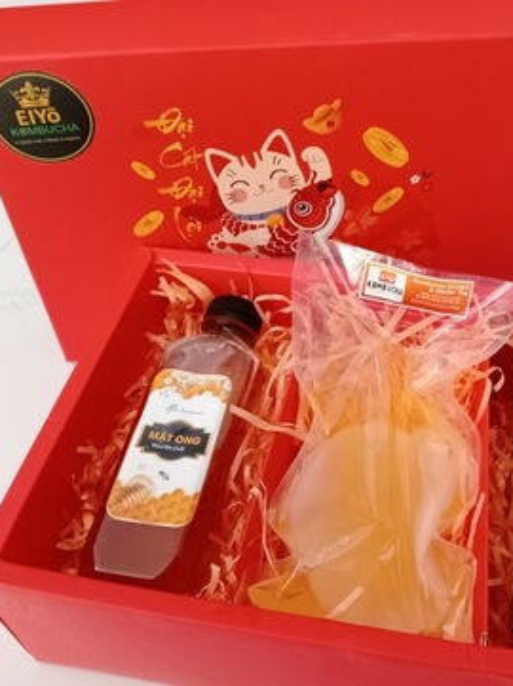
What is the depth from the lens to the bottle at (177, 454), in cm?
39.9
